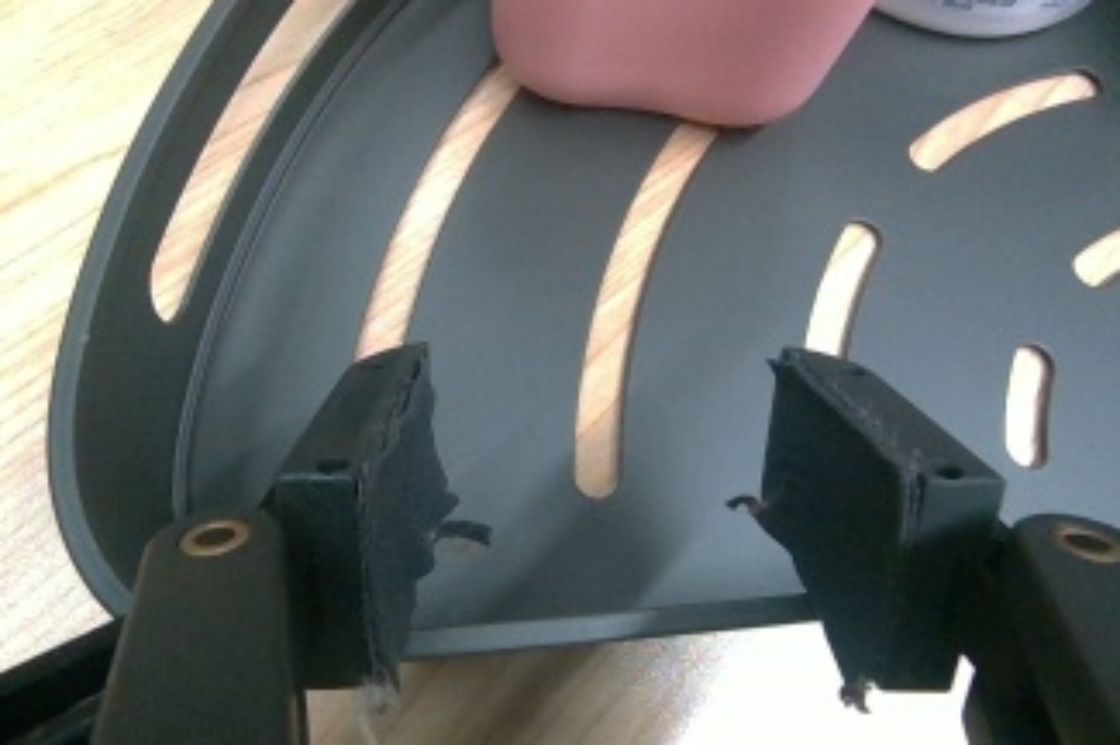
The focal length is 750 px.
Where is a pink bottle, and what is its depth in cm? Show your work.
Position in the image: (704, 46)
Edges: (497, 48), (842, 48)
Size in the image = 842 − 497 = 345 px
Actual size ≈ 6.3 cm
Depth = focal length × actual size / size in the image = 750 × 6.3 / 345 = 13.7 cm
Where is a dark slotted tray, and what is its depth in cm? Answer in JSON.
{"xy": [187, 398], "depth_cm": 12.4}
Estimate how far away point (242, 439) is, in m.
0.126
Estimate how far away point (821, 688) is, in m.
0.122
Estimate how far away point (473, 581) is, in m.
0.121
